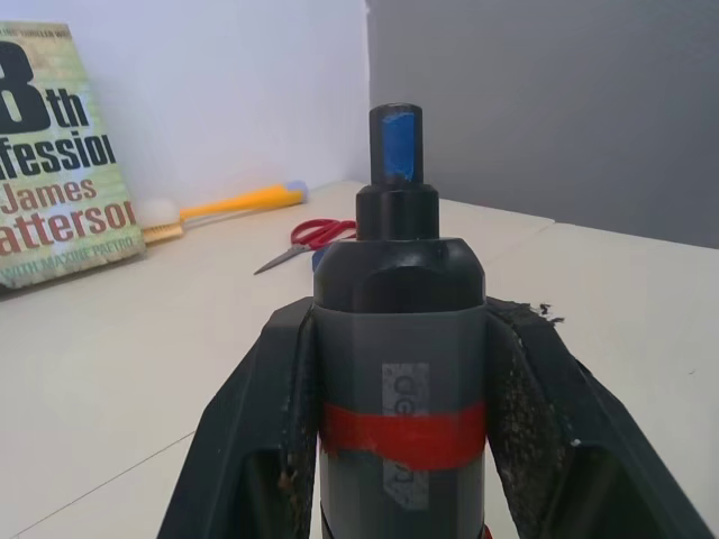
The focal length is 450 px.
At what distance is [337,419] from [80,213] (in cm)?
51.2

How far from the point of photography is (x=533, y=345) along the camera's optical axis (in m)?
0.069

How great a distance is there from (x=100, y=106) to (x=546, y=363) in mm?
622

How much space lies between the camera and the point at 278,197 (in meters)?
0.645

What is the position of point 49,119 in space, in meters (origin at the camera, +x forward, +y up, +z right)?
(0.472, 0.166, -0.333)

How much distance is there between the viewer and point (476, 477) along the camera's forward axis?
82 mm

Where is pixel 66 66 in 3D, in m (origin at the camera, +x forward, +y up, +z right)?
(0.482, 0.228, -0.322)

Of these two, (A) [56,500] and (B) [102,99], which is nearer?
(A) [56,500]

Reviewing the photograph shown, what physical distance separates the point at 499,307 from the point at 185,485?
5.8 cm

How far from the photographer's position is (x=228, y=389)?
0.068 m

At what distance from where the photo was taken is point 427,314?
0.240ft

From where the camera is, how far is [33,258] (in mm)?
457

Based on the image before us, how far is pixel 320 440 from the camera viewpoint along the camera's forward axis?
86 mm

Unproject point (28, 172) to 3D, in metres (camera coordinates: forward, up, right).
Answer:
(0.460, 0.106, -0.347)

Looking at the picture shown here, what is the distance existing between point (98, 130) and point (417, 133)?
21.23 inches

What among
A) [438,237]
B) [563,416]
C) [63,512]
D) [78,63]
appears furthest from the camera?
[78,63]

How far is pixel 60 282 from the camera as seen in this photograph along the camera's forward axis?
0.471m

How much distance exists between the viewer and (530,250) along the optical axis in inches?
18.00

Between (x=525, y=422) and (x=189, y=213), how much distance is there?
59.4 centimetres

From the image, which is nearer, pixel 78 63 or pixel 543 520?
pixel 543 520

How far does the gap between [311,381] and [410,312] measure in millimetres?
21

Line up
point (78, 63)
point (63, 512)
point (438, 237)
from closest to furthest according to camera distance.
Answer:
point (438, 237) → point (63, 512) → point (78, 63)
